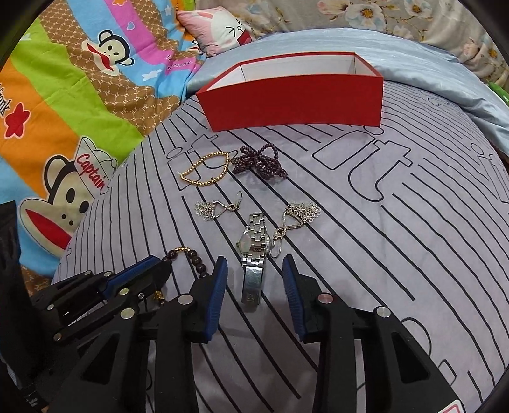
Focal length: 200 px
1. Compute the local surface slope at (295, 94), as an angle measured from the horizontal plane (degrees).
approximately 89 deg
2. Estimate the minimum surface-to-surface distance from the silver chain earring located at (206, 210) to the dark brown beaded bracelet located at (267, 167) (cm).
approximately 2 centimeters
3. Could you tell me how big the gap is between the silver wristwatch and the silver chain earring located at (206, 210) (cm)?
approximately 2 centimeters
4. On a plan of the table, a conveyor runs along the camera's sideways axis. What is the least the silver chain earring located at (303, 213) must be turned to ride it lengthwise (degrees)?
approximately 38 deg
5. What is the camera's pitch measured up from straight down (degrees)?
approximately 40 deg
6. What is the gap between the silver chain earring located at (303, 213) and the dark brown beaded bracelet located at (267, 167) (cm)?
approximately 3 centimeters
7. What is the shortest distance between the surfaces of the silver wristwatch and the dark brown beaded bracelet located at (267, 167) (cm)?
approximately 4 centimeters
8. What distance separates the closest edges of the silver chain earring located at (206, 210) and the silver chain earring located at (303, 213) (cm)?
approximately 4 centimeters
